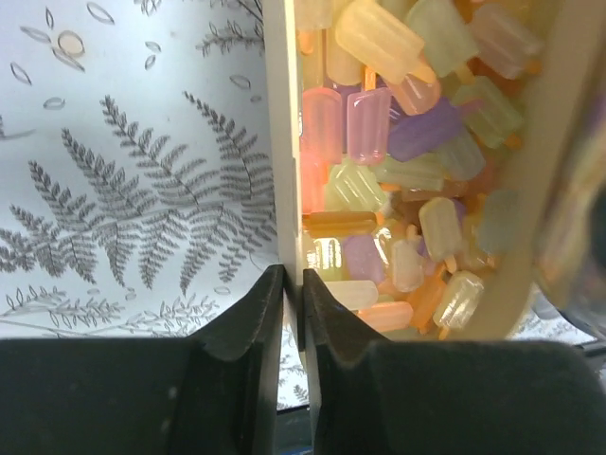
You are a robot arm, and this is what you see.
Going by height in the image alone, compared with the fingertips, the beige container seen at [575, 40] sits higher.
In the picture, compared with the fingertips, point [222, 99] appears higher.
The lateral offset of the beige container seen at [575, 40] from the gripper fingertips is 10 cm to the right.
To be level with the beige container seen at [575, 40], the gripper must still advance 6 cm.
